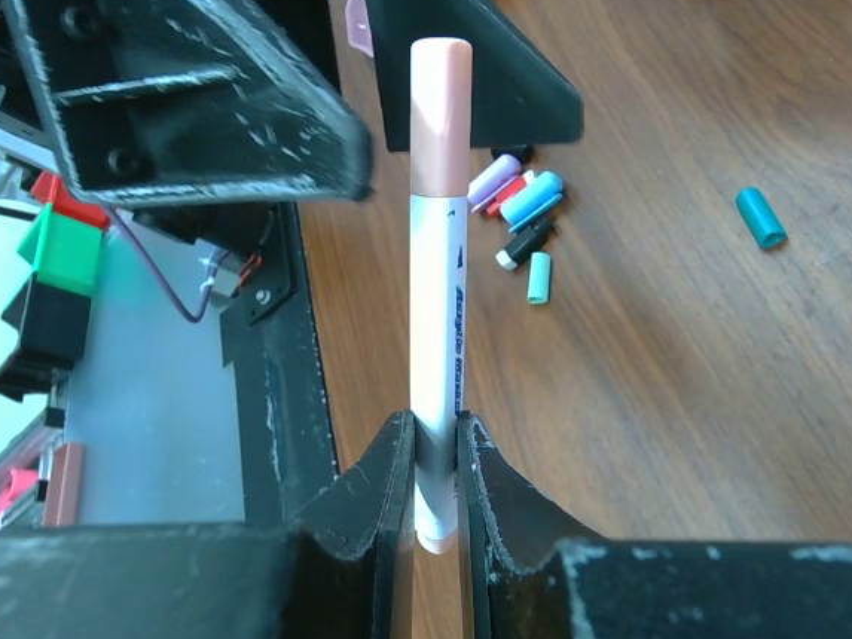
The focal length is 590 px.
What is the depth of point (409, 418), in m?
0.139
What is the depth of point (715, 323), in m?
0.294
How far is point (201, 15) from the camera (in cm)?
11.0
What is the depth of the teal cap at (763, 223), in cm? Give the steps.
Physical size ≈ 3.4 cm
Edges: (743, 189), (777, 247)
Size in the image = √((777 - 743)² + (247 - 189)²) = 67 px
Distance from the camera = focal length · physical size / size in the image = 590 · 3.4 / 67 = 29.9 cm
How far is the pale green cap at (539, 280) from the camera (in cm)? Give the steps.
Physical size ≈ 3.3 cm
Edges: (538, 304), (541, 252)
Size in the image = √((541 - 538)² + (304 - 252)²) = 52 px
Distance from the camera = focal length · physical size / size in the image = 590 · 3.3 / 52 = 37.4 cm
